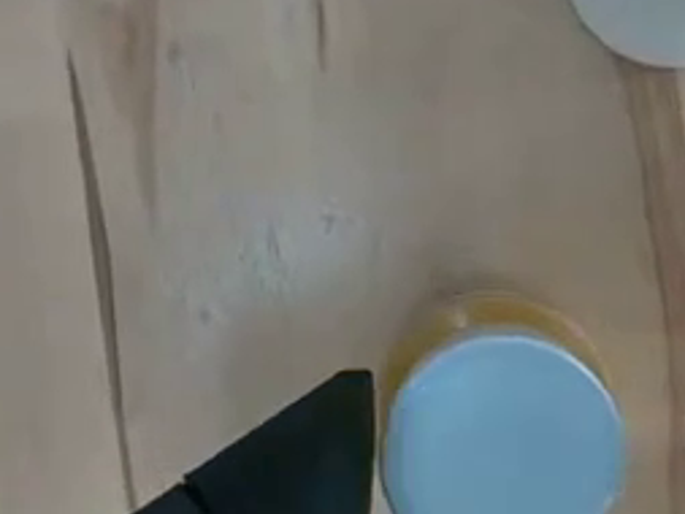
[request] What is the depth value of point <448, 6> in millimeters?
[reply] 191 mm.
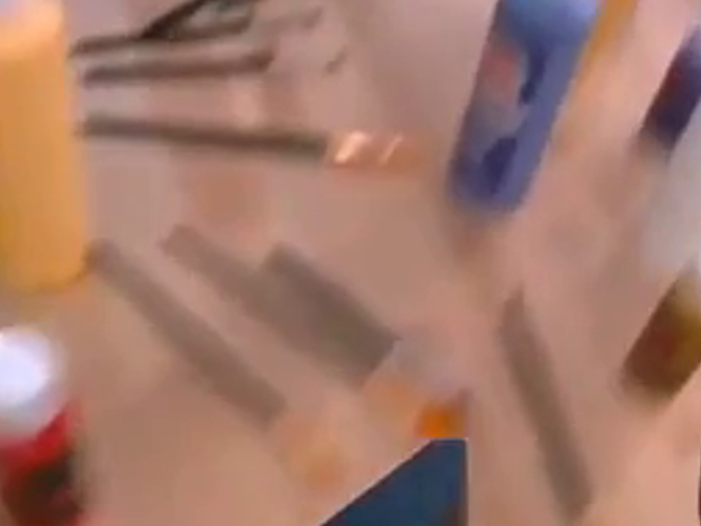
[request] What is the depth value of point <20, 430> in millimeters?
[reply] 311 mm.
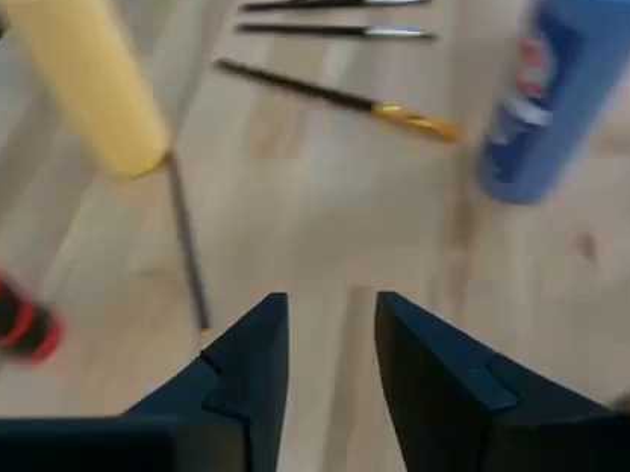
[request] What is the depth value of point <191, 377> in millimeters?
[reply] 67 mm.
